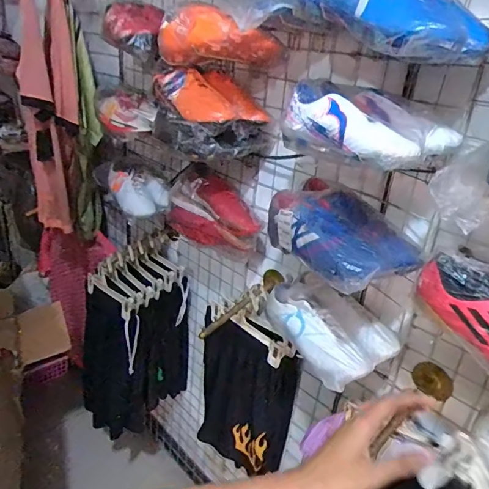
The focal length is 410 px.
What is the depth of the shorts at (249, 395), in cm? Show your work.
Endpoints: (260, 324), (249, 476)
Real size ≈ 40.6 cm
Size in pixels = √((260 − 249)² + (476 − 324)²) = 152 px
Distance from the camera = focal length × real size / size in pixels = 410 × 40.6 / 152 = 109.5 cm
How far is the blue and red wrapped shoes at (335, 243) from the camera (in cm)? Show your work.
Endpoints: (279, 191), (402, 274)
Real size ≈ 24.7 cm
Size in pixels = √((402 − 279)² + (274 − 191)²) = 148 px
Distance from the camera = focal length × real size / size in pixels = 410 × 24.7 / 148 = 68.4 cm
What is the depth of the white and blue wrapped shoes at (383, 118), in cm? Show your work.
Endpoints: (287, 107), (460, 146)
Real size ≈ 26.7 cm
Size in pixels = √((460 − 287)² + (146 − 107)²) = 177 px
Distance from the camera = focal length × real size / size in pixels = 410 × 26.7 / 177 = 61.8 cm
